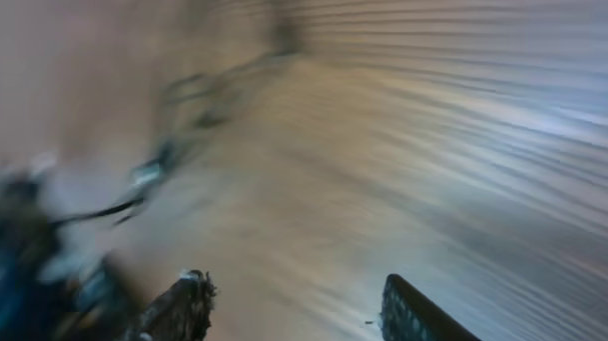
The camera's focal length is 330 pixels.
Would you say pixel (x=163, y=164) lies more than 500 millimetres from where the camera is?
nope
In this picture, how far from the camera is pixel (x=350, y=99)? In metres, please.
It's 0.240 metres away.
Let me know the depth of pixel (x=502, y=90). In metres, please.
I'd say 0.179 metres.
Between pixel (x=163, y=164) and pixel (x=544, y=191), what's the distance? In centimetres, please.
Estimated: 39.3 centimetres.
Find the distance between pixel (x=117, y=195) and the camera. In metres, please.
Roughly 0.514 metres.
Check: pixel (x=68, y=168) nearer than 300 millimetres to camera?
nope
